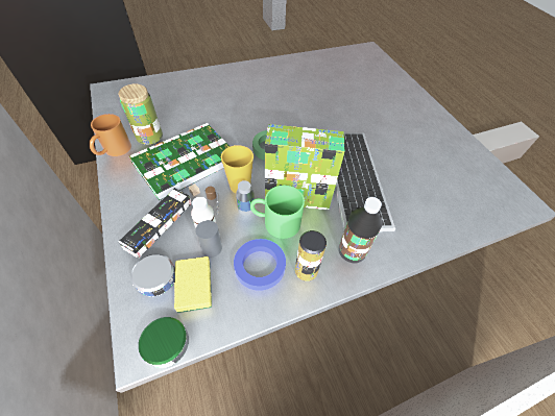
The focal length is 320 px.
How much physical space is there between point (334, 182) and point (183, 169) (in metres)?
0.40

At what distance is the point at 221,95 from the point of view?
1104 millimetres

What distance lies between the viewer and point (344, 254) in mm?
731

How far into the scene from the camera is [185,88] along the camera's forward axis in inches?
44.10

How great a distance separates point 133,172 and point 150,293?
37.2cm

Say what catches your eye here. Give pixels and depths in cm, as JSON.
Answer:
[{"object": "can", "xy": [310, 254], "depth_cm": 61.0}, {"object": "cylinder", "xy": [209, 238], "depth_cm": 67.5}, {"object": "box", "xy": [304, 162], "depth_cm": 69.9}, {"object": "bottle", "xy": [244, 197], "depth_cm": 76.0}]

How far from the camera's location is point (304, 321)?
148.7 centimetres

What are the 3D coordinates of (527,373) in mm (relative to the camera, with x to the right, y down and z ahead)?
(468, 310, 579)

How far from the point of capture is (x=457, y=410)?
572 millimetres

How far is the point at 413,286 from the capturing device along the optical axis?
160.3 cm

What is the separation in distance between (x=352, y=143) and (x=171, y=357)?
2.381 ft

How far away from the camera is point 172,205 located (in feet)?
2.55

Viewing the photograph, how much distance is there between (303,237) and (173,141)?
520mm

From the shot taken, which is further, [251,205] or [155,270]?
[251,205]

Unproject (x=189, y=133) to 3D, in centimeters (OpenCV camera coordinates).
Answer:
(-25.6, -21.6, 94.5)

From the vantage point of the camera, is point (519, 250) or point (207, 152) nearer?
point (207, 152)

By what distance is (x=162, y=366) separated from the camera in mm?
590

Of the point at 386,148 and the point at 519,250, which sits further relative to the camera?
the point at 519,250
